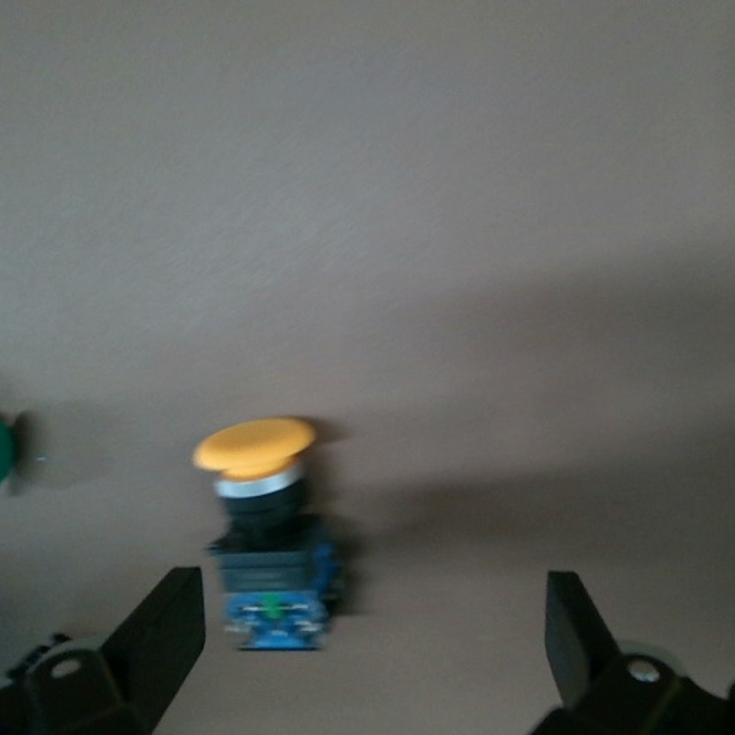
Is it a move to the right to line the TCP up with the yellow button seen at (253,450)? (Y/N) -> N
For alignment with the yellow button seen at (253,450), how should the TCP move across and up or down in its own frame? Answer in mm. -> 43 millimeters to the left and 30 millimeters up
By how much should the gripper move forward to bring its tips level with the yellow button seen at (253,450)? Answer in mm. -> 34 millimeters
